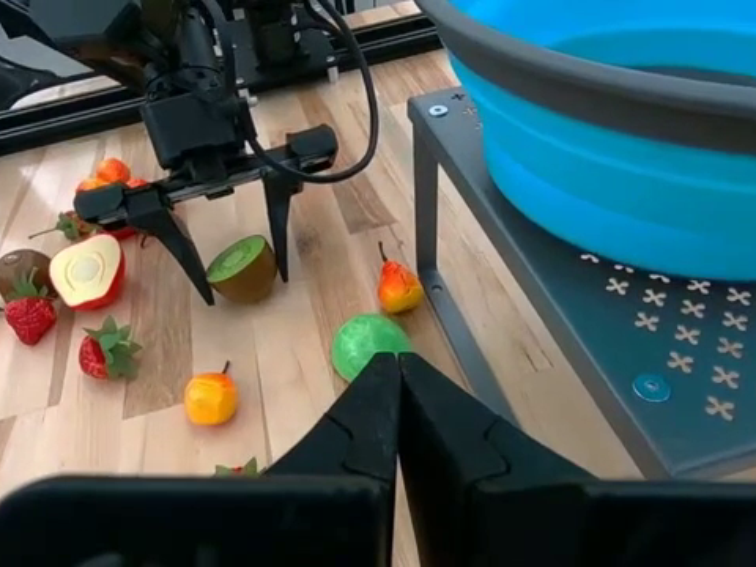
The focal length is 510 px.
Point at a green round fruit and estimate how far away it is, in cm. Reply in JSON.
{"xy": [370, 336], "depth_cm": 31.6}
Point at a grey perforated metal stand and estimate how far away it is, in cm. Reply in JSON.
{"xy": [711, 361], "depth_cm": 14.5}
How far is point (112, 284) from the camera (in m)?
0.39
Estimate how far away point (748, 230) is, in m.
0.13
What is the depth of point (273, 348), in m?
0.35
